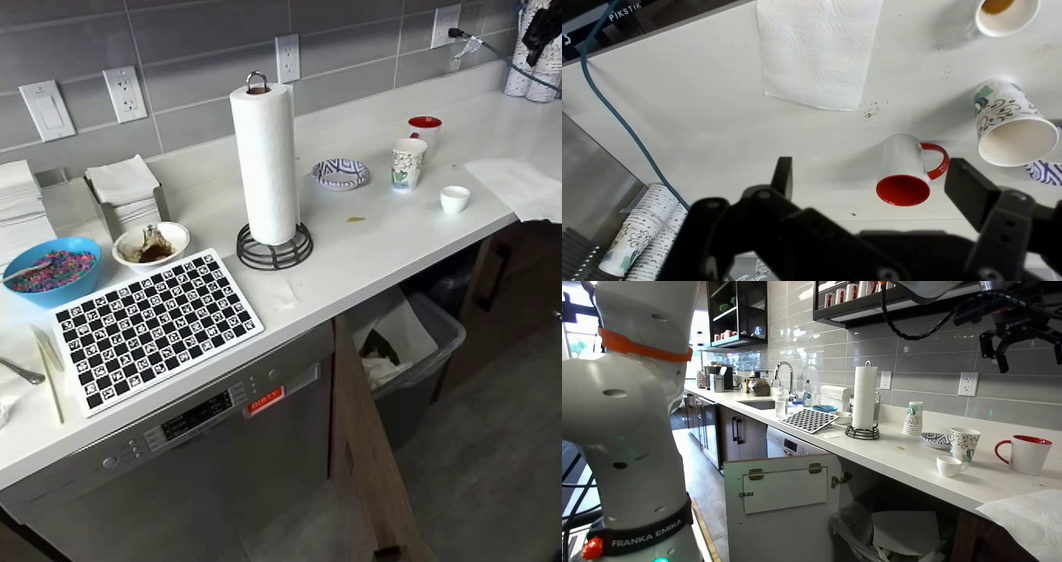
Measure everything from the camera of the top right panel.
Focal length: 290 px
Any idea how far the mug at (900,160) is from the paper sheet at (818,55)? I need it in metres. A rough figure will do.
0.22 m
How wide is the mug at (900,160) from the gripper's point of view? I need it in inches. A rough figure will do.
4 in
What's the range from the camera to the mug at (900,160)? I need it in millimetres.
488 mm
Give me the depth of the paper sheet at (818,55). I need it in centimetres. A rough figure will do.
46 cm
